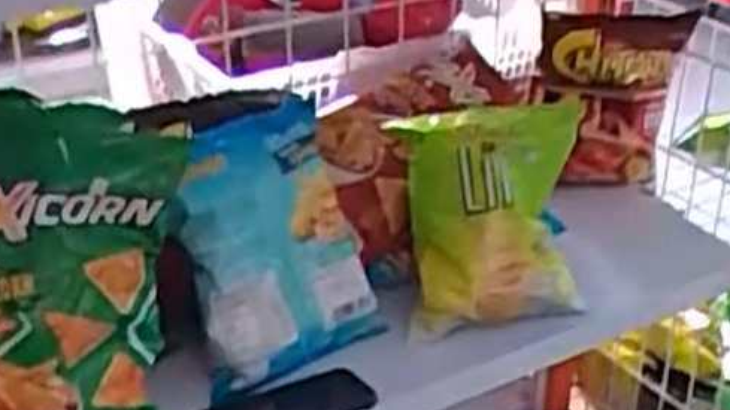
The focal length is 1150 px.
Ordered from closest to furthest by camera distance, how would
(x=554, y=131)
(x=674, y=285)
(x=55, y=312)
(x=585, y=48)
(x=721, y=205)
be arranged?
(x=55, y=312) → (x=554, y=131) → (x=674, y=285) → (x=585, y=48) → (x=721, y=205)

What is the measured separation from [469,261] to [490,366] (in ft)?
0.307

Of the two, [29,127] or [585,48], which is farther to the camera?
[585,48]

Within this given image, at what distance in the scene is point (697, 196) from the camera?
141.2 centimetres

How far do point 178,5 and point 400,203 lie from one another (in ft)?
0.952

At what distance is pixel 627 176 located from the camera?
1.302 m

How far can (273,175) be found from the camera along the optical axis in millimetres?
995

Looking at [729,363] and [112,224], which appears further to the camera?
[729,363]

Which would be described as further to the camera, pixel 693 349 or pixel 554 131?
pixel 693 349

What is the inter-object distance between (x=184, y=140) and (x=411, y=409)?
0.982 ft

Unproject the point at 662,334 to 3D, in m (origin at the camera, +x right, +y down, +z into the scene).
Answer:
(0.372, 0.163, 1.429)

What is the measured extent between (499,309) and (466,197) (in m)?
0.107

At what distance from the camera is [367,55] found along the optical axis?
120.1cm

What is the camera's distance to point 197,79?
3.986 feet

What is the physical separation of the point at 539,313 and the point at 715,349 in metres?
0.537

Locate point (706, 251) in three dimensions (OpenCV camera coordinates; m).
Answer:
(0.347, 0.047, 1.159)

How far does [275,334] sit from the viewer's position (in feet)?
3.125

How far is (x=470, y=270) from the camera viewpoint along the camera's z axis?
1.001 m

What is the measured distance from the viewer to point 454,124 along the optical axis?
1.019m

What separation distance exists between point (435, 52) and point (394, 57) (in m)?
0.082

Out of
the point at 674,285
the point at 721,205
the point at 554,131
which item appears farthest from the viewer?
the point at 721,205

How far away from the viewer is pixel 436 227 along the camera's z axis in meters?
1.005

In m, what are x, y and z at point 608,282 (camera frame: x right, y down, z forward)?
(0.228, 0.073, 1.071)
